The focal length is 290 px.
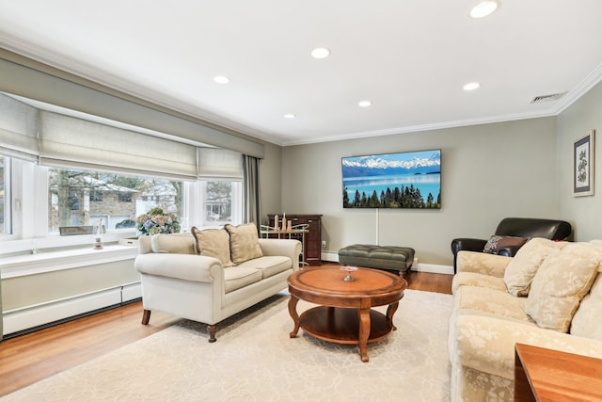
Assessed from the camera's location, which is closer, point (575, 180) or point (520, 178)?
point (575, 180)

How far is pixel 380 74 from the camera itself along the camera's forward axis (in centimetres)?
288

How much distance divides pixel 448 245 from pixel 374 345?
117 inches

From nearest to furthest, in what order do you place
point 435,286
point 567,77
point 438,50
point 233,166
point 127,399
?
point 127,399, point 438,50, point 567,77, point 435,286, point 233,166

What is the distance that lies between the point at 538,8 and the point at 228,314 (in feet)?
10.6

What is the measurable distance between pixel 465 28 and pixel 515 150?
2938 millimetres

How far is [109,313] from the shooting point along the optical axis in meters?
3.02

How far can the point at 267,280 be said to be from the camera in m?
3.11

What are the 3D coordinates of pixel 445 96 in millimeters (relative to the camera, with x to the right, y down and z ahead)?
(1741, -1259, 3469)

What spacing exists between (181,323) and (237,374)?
1101 millimetres

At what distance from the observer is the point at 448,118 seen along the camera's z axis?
4.33 meters

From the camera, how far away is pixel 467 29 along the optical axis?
83.4 inches

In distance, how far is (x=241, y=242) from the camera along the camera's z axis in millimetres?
3395

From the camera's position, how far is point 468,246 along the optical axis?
371 cm

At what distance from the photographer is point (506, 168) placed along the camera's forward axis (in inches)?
169

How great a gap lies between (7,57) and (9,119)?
0.56m

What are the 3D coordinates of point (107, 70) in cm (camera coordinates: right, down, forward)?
(-184, -125, 274)

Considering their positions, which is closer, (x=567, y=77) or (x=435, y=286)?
(x=567, y=77)

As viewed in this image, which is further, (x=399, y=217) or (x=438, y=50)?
(x=399, y=217)

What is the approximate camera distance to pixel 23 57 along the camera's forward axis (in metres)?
2.36

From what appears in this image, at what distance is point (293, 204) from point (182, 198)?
2255 mm

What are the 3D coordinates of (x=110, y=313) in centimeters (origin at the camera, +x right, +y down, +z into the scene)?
(-200, 119, 302)

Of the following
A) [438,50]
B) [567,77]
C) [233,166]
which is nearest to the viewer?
[438,50]
